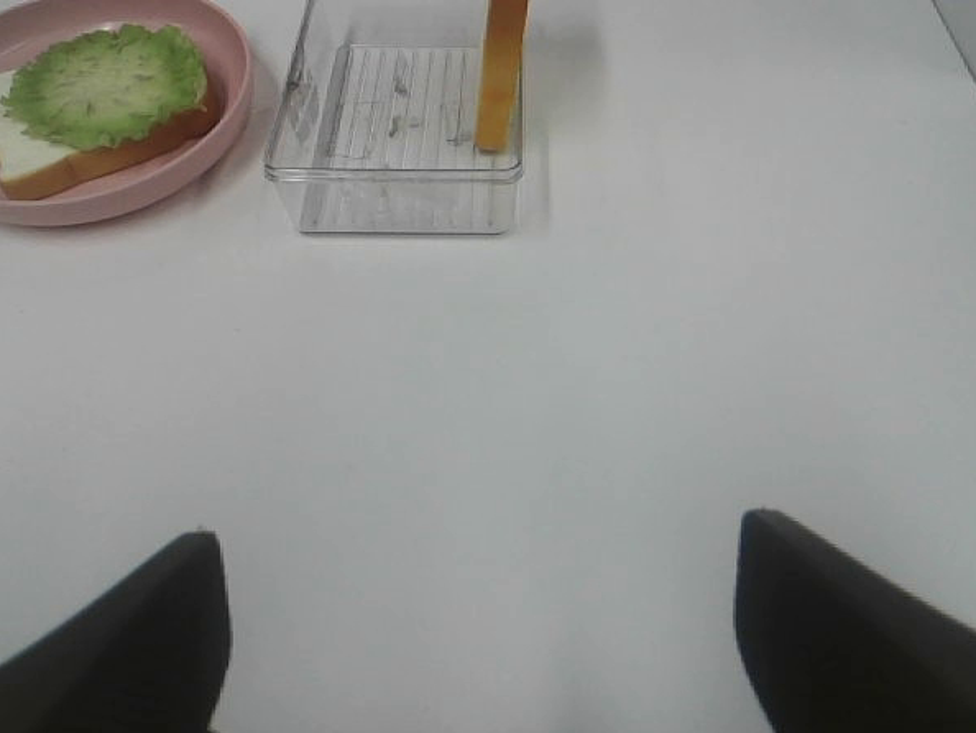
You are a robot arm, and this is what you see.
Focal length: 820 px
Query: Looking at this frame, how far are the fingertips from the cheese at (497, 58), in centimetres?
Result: 36.5
